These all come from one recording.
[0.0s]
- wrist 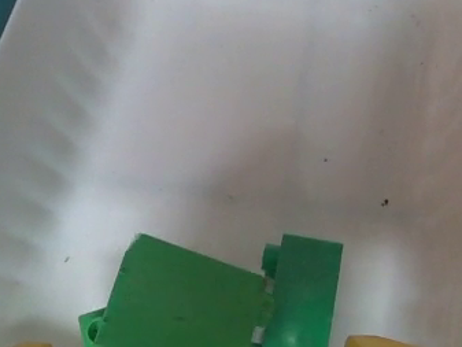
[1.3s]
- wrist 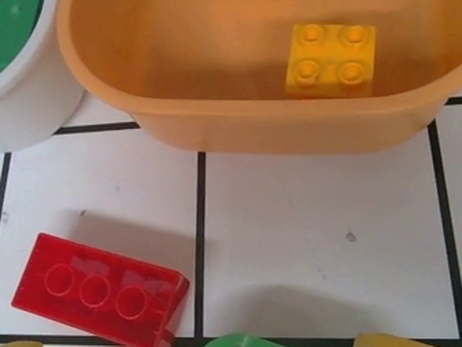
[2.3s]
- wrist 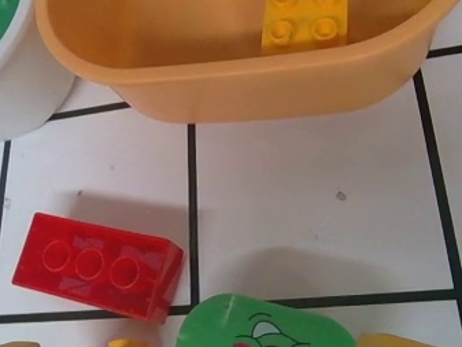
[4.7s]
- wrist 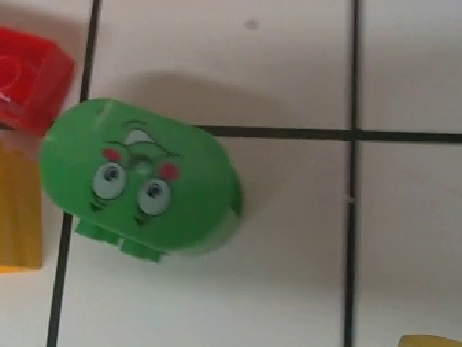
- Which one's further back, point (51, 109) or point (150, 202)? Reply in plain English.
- Of the two, point (51, 109) and point (150, 202), the farther is point (51, 109).
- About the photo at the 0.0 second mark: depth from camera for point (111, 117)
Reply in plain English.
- The camera is separated from point (111, 117) by 233 millimetres.
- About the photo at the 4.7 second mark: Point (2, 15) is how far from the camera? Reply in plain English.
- Point (2, 15) lies at roughly 215 millimetres from the camera.
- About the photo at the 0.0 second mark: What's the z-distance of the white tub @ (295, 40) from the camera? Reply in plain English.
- The white tub @ (295, 40) sits 233 millimetres from the camera.
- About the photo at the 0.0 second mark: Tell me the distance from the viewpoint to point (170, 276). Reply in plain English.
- The camera is separated from point (170, 276) by 156 millimetres.
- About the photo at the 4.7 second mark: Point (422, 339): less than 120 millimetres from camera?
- yes
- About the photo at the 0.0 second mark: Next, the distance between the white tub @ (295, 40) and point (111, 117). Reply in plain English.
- Going straight from the white tub @ (295, 40) to point (111, 117) covers 86 millimetres.
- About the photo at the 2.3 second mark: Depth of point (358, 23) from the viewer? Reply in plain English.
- The camera sees point (358, 23) at a depth of 246 millimetres.
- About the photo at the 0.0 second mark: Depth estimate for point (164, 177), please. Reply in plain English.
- Point (164, 177) has a depth from the camera of 221 millimetres.
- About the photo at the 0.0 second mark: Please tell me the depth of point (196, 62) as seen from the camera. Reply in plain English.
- The estimated depth of point (196, 62) from the camera is 237 millimetres.
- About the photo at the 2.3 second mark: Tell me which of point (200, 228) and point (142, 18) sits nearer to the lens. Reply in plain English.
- Between point (200, 228) and point (142, 18), the one that comes first in depth is point (200, 228).
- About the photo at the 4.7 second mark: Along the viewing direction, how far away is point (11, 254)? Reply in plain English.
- The distance from the camera to point (11, 254) comes out to 170 millimetres.
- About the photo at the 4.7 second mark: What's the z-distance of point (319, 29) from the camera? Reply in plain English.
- From where the picture was taken, point (319, 29) is about 199 millimetres away.
